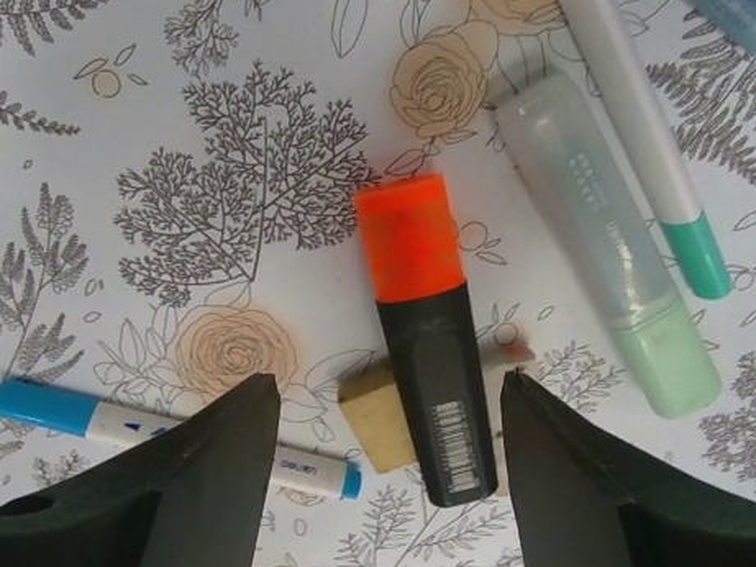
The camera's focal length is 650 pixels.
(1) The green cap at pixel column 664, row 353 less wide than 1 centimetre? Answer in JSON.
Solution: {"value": false}
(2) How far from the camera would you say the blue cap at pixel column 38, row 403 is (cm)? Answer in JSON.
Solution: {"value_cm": 20.4}
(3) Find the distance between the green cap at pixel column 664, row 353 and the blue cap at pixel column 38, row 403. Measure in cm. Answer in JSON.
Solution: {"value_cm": 19.8}
